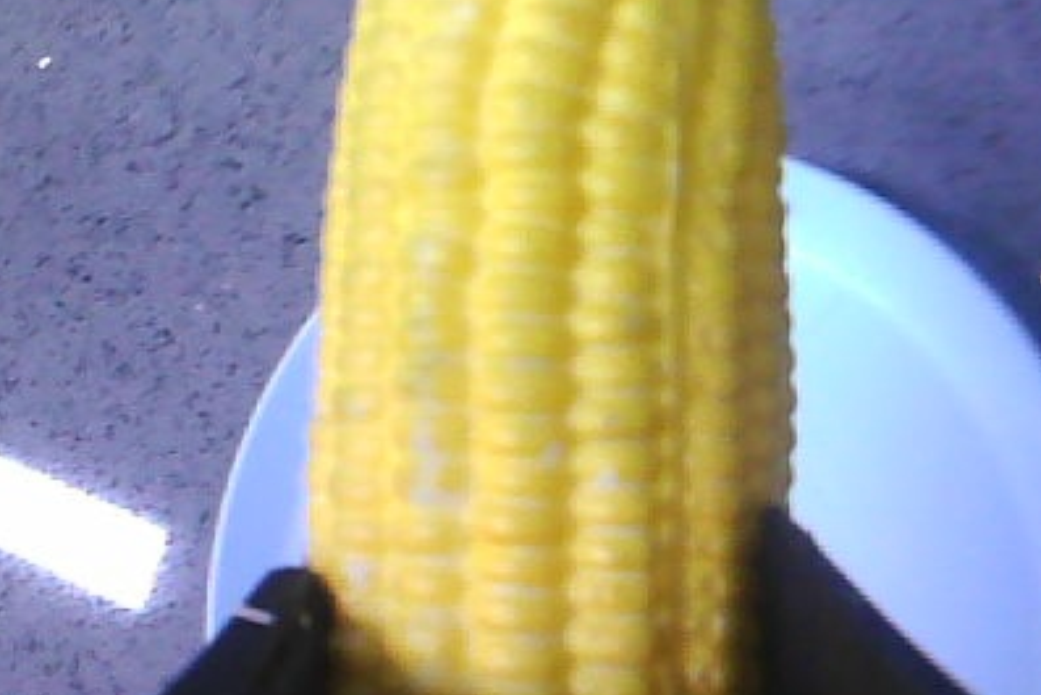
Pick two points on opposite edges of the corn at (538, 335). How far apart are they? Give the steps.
Real span: about 4.4 cm
Endpoints: (323, 337), (784, 334)
Span in the image = sqrt((784 - 323)^2 + (337 - 334)^2) = 461 px
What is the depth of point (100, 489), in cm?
33.5
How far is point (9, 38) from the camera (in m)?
0.401
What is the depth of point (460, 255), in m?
0.111
